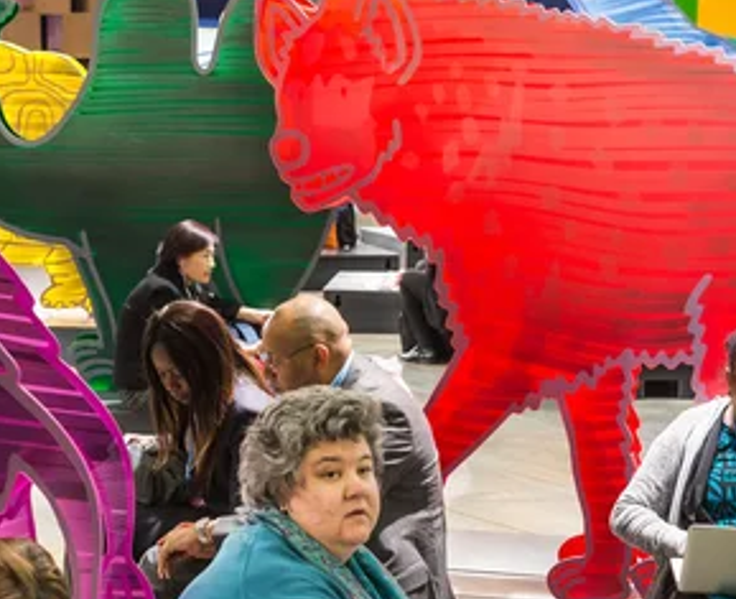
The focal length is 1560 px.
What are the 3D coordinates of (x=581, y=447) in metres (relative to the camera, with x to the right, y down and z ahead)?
(0.70, 0.48, 5.09)

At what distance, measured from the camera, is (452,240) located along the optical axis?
5.05 metres

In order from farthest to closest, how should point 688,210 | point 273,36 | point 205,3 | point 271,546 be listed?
1. point 205,3
2. point 273,36
3. point 688,210
4. point 271,546

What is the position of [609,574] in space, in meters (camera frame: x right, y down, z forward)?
(0.79, 0.90, 5.06)

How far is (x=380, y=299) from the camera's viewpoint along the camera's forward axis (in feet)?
38.5

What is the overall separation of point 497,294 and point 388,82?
789mm

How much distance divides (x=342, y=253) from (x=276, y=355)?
9.48m

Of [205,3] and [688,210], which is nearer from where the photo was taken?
[688,210]

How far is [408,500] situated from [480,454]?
174 inches

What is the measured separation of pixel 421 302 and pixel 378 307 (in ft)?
3.91

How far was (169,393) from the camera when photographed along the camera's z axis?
4113 millimetres

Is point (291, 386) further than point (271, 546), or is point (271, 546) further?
point (291, 386)

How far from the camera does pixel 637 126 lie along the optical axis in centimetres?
494

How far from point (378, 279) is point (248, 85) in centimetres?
595

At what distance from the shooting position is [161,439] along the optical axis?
4108mm

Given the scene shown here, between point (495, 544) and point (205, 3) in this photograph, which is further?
point (205, 3)

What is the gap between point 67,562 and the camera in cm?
309

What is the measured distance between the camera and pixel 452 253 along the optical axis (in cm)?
505

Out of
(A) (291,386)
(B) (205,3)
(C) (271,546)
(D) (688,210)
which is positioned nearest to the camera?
(C) (271,546)

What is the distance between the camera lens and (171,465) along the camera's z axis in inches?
160

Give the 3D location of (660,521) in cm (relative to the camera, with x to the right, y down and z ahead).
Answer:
(75, 57, 396)

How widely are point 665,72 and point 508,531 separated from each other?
7.99 feet

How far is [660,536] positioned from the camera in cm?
389
